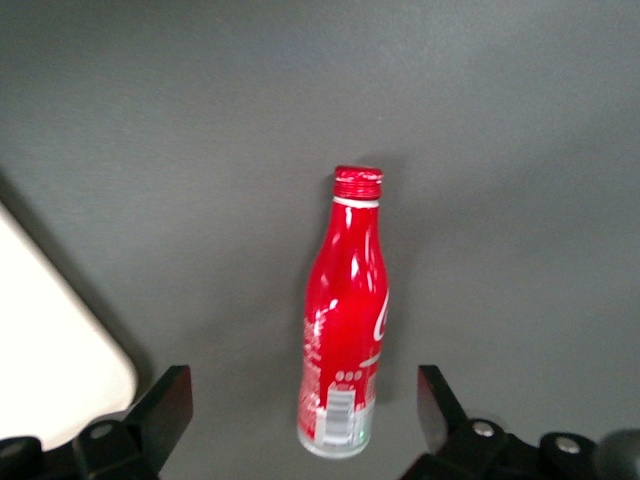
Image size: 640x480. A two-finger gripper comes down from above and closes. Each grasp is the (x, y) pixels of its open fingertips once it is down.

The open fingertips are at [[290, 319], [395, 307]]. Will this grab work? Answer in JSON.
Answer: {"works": true}

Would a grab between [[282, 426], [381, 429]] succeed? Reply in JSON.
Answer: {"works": false, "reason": "off_balance"}

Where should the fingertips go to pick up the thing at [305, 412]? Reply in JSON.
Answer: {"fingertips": [[288, 304], [397, 311]]}

